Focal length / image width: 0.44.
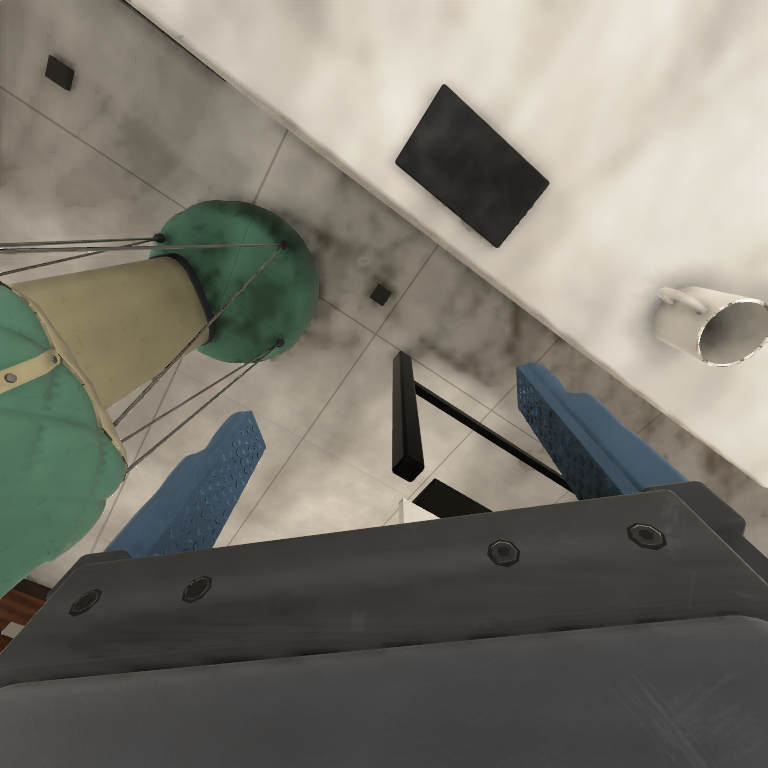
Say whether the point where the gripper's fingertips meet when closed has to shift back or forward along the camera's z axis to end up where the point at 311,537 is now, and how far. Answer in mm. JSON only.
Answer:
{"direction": "back", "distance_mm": 87}

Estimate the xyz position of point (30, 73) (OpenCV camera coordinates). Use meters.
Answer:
(-1.068, -0.938, 1.080)

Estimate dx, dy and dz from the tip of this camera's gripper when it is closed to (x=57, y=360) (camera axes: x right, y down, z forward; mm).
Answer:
(-365, -37, 247)

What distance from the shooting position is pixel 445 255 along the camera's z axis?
4.180ft

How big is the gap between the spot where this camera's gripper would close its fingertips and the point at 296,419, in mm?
1489

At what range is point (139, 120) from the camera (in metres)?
1.124

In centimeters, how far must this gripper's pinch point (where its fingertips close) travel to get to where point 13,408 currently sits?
41.0

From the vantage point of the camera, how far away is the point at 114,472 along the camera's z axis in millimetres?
455

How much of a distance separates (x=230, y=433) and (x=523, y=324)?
1395 millimetres

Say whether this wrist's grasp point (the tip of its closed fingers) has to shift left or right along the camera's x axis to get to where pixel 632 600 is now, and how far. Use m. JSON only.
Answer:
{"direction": "right", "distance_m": 0.032}

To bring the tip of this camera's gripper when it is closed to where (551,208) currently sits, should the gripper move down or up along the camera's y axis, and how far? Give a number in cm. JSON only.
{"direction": "up", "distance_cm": 24.7}

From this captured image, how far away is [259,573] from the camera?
6.0 cm

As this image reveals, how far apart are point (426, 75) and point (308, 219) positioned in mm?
890

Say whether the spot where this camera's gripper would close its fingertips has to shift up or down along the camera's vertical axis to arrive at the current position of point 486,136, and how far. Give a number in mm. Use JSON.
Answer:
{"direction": "up", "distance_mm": 317}

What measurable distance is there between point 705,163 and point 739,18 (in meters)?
0.139

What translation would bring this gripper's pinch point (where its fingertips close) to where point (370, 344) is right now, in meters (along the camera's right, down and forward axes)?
(-0.054, -0.168, 1.272)

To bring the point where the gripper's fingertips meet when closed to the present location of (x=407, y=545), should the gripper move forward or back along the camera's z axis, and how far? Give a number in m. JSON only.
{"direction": "back", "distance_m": 0.093}

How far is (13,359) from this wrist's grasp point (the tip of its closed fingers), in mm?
419

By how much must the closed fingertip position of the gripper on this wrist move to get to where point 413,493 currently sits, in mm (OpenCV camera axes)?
(144, 525, 1595)

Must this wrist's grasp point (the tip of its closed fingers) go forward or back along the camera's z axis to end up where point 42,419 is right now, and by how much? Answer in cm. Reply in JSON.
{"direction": "forward", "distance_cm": 22.0}
